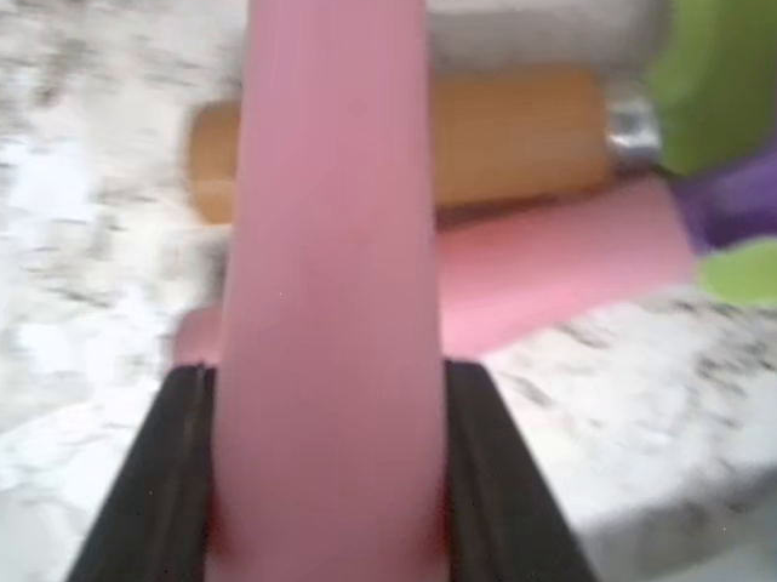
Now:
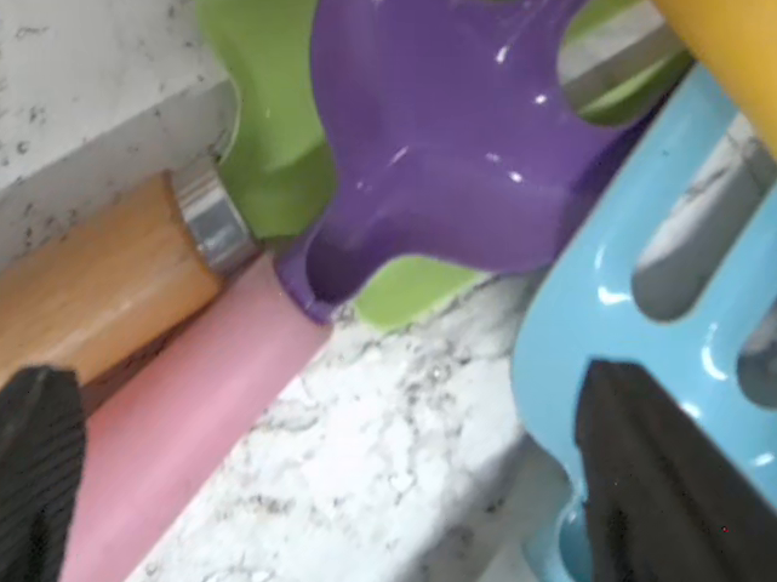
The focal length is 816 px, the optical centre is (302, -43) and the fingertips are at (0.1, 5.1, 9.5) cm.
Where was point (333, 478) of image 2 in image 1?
[598, 401]
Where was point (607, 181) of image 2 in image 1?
out of view
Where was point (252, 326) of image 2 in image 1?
[633, 230]
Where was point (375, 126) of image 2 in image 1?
out of view
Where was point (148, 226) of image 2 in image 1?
[567, 100]
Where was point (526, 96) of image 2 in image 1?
out of view
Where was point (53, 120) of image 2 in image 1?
out of view
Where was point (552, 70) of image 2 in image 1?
out of view
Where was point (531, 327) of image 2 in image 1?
out of view
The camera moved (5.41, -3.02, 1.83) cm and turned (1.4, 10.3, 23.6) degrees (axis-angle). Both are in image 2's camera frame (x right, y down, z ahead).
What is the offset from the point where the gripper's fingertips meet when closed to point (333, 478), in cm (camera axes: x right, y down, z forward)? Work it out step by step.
Same point in image 1: (598, 401)
Lens distortion: small
Without the rotation = (598, 401) rotated by (-1.4, -10.3, -23.6) degrees = (592, 278)
Disparity in x = 592 − 333 = 259 px
Pixels from centre = 592 − 302 = 290 px
Depth = (focal length × move right − pixels from centre × move ahead) / disparity = (816 × 5.41 − 290 × 1.83) / 259 = (4414.56 − 530.7) / 259 = 3883.86 / 259 = 15.0 cm
Right of the camera ≈ 0.6 cm
Down from the camera ≈ 9.0 cm
From the fingertips = (right, down, depth) − fingertips = (0.6, 9.0, 15.0) − (0.1, 5.1, 9.5) = (0.5, 3.9, 5.5) cm
If I closed now, would that point be between the fingertips? no
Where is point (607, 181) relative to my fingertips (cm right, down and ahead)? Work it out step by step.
Same point in image 1: out of view, so can't triangulate
Depth ≈ 14.4 cm
Right of the camera ≈ 5.4 cm
Down from the camera ≈ 3.7 cm
From the fingertips = (right, down, depth) − fingertips = (5.4, 3.7, 14.4) − (0.1, 5.1, 9.5) = (5.3, -1.4, 4.9) cm
If I closed now, would that point be between the fingertips? no
